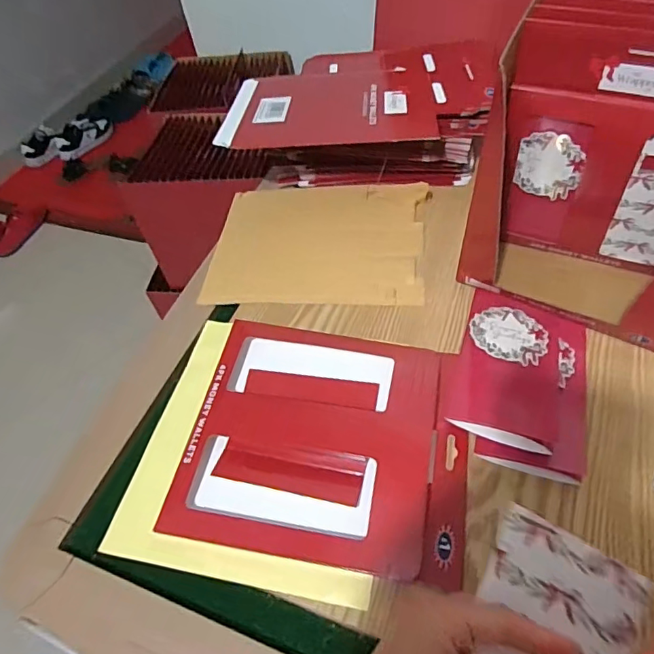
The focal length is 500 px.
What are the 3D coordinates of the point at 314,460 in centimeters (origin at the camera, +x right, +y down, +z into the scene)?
(-0.9, 10.8, 43.5)

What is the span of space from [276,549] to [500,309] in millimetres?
279

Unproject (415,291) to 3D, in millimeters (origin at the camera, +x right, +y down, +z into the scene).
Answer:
(93, -39, 520)

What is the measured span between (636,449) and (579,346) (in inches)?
3.75

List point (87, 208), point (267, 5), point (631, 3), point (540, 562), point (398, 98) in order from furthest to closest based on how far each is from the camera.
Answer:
1. point (87, 208)
2. point (267, 5)
3. point (398, 98)
4. point (631, 3)
5. point (540, 562)

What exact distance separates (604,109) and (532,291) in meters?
0.185

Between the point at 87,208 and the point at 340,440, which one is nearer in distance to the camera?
the point at 340,440

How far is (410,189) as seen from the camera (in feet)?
1.943

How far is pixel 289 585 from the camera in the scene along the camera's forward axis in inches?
15.05

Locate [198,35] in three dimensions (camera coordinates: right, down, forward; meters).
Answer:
(-0.241, -0.548, 0.907)

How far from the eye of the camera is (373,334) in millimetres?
498

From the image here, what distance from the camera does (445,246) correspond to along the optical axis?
544 mm

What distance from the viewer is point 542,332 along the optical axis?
453mm

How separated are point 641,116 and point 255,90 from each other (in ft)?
1.448

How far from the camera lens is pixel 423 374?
1.483ft

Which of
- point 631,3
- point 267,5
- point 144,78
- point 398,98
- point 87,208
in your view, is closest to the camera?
point 631,3

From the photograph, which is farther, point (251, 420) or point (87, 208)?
point (87, 208)

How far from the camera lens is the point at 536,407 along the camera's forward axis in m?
0.422

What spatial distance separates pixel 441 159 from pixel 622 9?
0.756 ft

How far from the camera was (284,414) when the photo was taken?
18.05 inches

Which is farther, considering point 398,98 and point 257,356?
point 398,98

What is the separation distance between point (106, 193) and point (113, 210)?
0.053 metres

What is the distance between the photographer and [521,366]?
0.431m
